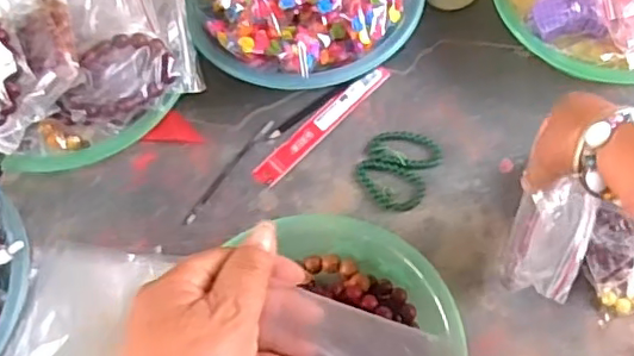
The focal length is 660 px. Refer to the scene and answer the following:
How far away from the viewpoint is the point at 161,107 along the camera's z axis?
63.7 centimetres

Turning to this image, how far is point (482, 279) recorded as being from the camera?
0.59 metres

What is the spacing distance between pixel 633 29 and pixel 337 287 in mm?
365

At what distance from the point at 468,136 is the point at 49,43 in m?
0.39

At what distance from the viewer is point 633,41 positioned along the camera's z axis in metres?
0.59

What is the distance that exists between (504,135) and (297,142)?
0.21 meters

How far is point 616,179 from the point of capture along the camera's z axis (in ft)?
1.26

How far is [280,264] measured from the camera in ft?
1.14

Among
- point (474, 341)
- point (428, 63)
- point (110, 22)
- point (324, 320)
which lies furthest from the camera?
point (428, 63)

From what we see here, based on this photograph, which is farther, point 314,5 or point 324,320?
point 314,5

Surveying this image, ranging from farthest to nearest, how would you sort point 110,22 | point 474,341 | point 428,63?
point 428,63 → point 110,22 → point 474,341

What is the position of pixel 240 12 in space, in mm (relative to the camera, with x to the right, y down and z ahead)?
(-70, -155, 634)

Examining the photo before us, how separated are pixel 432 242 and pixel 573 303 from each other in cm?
14.0

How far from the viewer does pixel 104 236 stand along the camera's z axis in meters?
0.66

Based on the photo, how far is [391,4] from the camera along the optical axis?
64.5cm

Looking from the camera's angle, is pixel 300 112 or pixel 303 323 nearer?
pixel 303 323

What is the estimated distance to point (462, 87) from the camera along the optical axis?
0.68 m

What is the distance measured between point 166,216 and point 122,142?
8.1 centimetres

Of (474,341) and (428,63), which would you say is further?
(428,63)

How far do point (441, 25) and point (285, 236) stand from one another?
288 mm

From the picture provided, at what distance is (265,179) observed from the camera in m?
0.67

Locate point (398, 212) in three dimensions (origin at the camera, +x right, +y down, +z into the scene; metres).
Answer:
(0.079, 0.033, 0.633)

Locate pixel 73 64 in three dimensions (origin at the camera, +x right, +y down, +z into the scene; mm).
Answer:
(-200, -95, 584)
